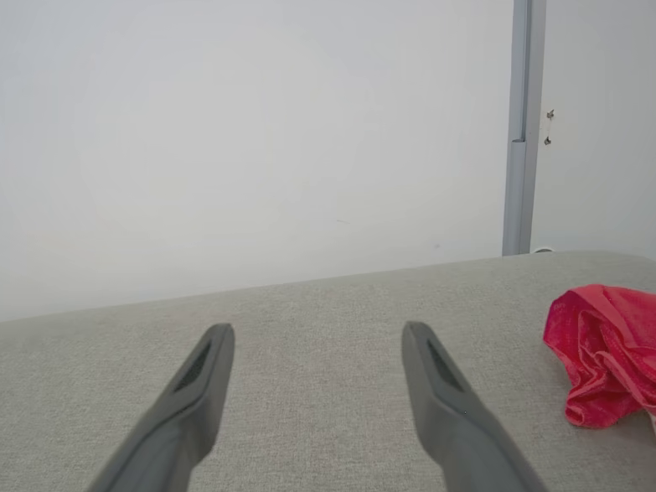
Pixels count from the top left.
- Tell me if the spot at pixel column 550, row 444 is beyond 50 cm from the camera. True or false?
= False
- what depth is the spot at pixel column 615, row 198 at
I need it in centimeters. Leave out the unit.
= 71.6
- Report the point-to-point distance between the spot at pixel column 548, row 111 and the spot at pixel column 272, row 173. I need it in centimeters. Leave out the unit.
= 43.2
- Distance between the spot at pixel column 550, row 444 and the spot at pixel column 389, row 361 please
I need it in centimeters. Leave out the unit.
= 12.1
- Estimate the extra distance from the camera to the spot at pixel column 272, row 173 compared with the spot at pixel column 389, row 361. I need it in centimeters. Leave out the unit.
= 30.4
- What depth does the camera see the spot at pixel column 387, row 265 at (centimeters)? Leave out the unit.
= 69.8
